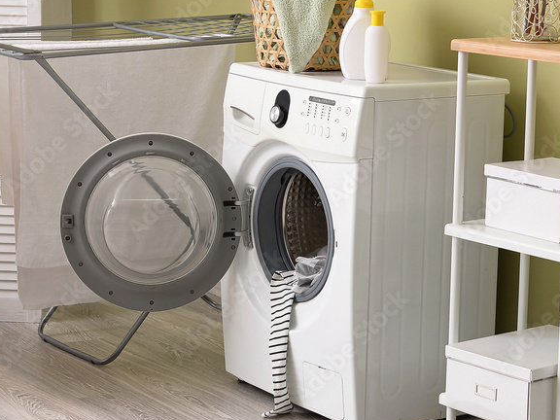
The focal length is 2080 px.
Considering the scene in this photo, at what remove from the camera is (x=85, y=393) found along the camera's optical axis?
215 inches

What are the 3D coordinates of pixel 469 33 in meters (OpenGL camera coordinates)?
(0.48, 0.45, -5.32)

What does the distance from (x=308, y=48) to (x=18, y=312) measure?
195 cm

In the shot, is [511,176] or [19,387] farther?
[19,387]

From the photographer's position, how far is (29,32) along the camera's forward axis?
21.3 feet

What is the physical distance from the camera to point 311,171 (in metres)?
4.91

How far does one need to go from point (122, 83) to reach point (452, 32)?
3.09 ft

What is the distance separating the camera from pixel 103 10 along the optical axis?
305 inches

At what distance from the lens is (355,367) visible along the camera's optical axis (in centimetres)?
482

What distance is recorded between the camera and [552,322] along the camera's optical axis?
5.10 metres

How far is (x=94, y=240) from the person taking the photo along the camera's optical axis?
5139mm

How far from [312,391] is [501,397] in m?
0.76

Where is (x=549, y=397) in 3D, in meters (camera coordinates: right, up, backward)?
(0.57, -0.39, -4.38)

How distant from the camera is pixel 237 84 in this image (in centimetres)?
532

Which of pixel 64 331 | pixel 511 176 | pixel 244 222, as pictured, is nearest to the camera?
pixel 511 176

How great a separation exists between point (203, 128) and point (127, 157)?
3.41 ft

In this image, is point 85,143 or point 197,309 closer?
point 85,143

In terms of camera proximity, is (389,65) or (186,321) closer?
(389,65)

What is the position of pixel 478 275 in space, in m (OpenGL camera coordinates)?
(0.48, -0.16, -5.06)

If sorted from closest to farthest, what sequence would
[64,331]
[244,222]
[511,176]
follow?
[511,176] < [244,222] < [64,331]

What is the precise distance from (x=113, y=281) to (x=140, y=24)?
1598 millimetres

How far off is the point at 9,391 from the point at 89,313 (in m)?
1.47

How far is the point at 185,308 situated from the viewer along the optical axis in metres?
7.03
